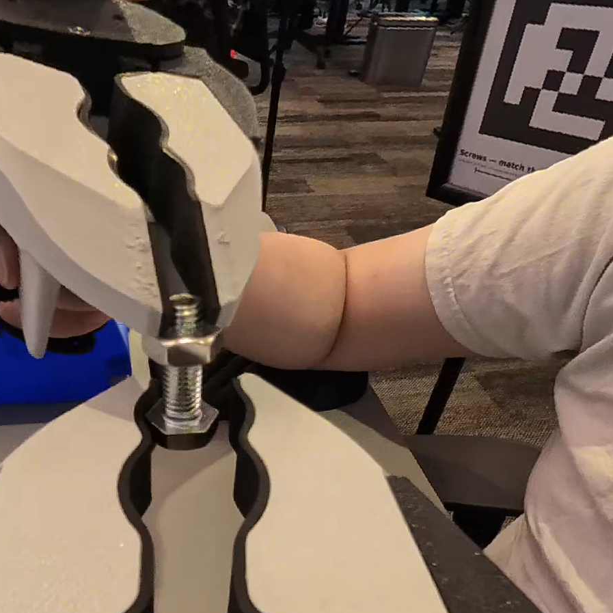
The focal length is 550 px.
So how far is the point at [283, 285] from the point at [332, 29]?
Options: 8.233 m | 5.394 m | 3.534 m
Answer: 5.394 m
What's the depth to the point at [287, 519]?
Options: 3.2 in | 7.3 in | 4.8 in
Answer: 3.2 in
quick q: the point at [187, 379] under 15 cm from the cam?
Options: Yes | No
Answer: Yes
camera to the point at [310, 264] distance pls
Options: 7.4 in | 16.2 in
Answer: 16.2 in
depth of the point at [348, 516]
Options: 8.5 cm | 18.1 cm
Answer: 8.5 cm
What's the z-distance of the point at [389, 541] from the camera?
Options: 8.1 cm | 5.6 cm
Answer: 8.1 cm
